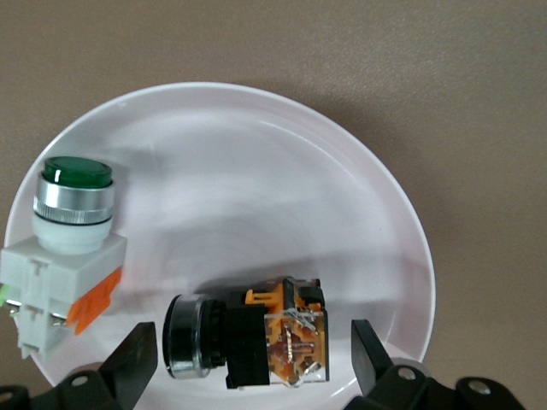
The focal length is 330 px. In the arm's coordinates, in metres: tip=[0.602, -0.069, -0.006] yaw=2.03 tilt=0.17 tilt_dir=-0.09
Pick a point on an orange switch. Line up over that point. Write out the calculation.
Orange switch: at (249, 333)
Spot straight below the gripper: (253, 326)
Gap right in the picture: about 0.003 m
Gap up in the picture: about 0.017 m, after correcting for the viewing angle (in raw pixels, the point is below the landing spot)
Picture right, in the arm's axes = (cos(yaw), sin(yaw)) = (cos(2.03), sin(2.03)) = (-0.443, 0.896)
Picture up, in the arm's axes = (-sin(yaw), cos(yaw)) = (-0.896, -0.443)
Move = gap right * picture right + gap up * picture up = 0.003 * (-0.443, 0.896) + 0.017 * (-0.896, -0.443) = (-0.017, -0.005) m
New position = tip + move = (0.602, -0.069) + (-0.017, -0.005) = (0.585, -0.074) m
Distance to move = sqrt((-0.017)^2 + (-0.005)^2) = 0.018 m
Already lined up (within 0.02 m)? 0.018 < 0.02, so yes
